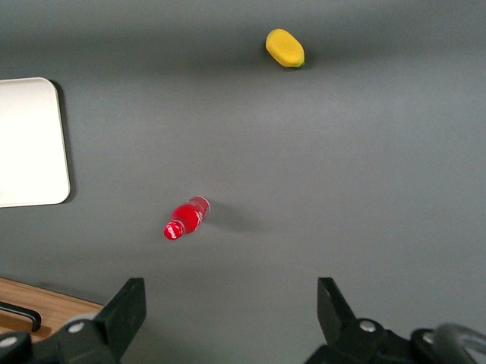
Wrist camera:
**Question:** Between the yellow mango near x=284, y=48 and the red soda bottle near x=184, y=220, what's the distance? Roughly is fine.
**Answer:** Approximately 13 in

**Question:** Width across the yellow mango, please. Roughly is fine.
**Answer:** Approximately 2 in

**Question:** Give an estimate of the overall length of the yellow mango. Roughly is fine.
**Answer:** Approximately 3 in

